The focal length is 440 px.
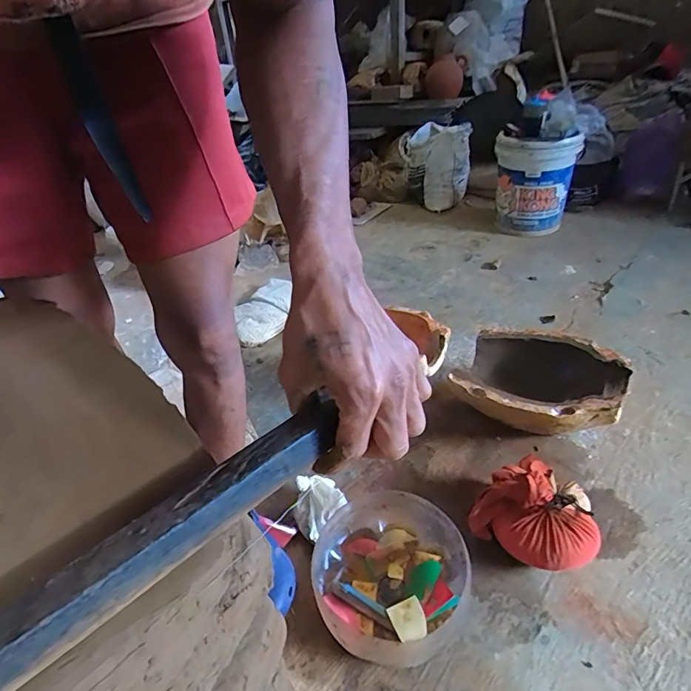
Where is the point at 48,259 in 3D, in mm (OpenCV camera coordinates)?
(-336, -98, 499)

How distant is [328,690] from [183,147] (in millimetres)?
759

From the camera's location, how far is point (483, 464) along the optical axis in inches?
36.78

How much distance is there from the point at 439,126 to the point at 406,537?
194.0cm

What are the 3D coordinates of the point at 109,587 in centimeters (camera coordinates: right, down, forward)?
(-11.9, 12.2, 22.2)

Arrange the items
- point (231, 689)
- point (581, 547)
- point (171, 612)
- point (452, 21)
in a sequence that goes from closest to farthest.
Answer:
point (171, 612) → point (231, 689) → point (581, 547) → point (452, 21)

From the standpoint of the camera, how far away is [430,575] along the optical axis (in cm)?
74.1

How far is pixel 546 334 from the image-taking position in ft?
3.473

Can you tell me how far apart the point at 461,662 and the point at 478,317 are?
892 millimetres

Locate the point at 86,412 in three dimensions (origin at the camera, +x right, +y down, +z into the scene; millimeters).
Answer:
(-202, 52, 343)

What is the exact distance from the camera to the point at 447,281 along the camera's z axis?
1.534 m

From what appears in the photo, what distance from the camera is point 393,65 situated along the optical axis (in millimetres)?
2278

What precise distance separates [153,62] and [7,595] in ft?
1.397

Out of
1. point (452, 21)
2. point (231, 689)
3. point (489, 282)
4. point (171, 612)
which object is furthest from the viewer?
point (452, 21)

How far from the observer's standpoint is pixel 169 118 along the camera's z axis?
16.65 inches

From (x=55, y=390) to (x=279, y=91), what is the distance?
0.297 m

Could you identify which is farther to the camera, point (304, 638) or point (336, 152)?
point (304, 638)

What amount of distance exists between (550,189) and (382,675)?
157.3 cm

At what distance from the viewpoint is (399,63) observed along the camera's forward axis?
2261mm

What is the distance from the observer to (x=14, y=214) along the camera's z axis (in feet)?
1.530

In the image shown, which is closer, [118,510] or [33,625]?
[33,625]

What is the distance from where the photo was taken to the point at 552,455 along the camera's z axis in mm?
935
